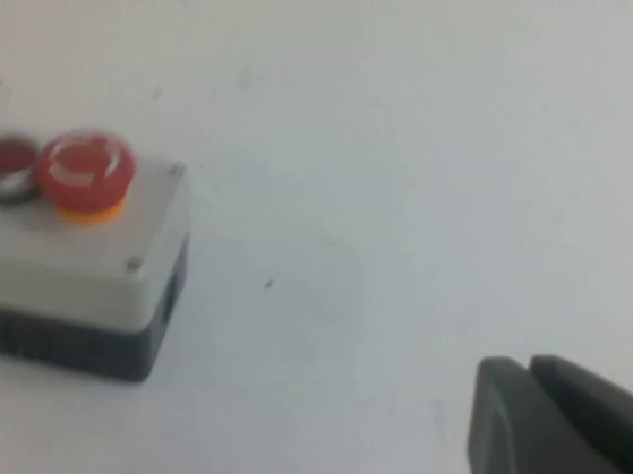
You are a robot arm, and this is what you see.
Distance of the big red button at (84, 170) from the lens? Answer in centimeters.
about 27.1 centimeters

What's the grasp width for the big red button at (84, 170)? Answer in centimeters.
about 3.8 centimeters

